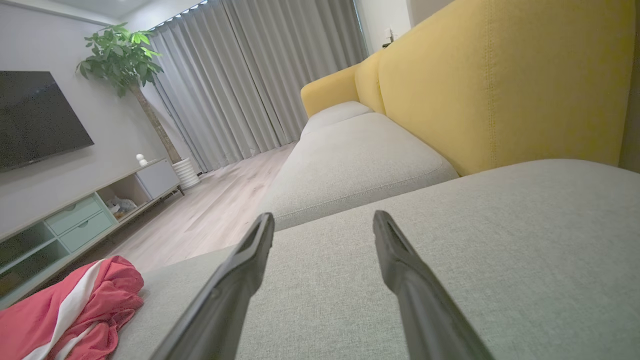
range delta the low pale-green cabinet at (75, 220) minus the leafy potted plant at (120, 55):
-0.7 m
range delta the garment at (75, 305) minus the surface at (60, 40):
-1.9 m
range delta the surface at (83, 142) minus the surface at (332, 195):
1.6 m
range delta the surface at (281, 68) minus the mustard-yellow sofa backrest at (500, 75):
2.8 m
